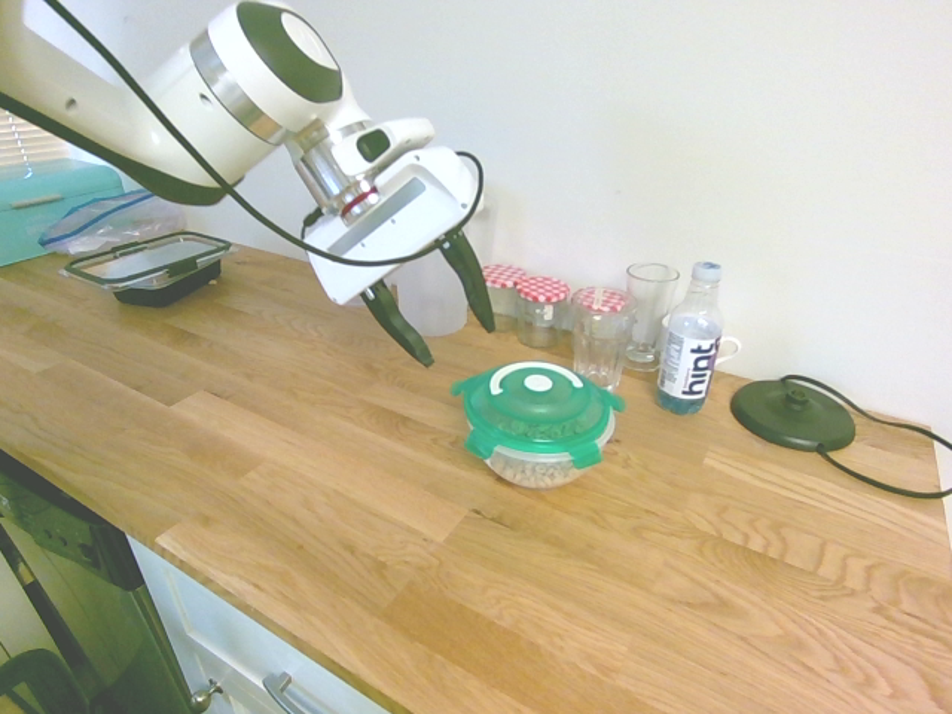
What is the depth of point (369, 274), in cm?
56.9
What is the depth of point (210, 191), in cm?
48.2
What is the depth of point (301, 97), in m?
0.436
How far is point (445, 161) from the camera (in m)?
0.497
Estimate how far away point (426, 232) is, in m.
0.521
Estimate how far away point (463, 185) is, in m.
0.499
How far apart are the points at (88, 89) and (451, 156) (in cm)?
26.8
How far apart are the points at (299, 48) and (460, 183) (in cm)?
15.7
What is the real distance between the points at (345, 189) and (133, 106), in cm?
16.9
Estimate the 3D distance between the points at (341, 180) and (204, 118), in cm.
11.8
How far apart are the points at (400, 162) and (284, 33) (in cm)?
12.6
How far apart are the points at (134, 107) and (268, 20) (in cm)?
12.1
